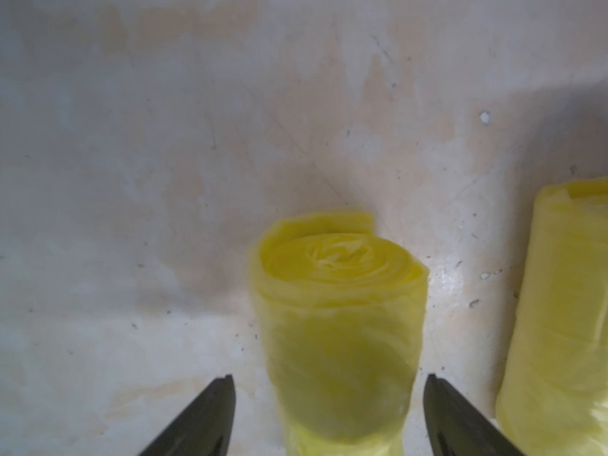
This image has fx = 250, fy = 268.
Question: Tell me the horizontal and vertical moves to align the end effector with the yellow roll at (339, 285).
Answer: Right: 0.005 m / up: 0.048 m.

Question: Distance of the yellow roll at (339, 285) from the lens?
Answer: 0.066 m.

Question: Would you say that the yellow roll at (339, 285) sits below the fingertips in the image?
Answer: No.

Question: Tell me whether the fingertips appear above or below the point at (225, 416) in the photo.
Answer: Above.

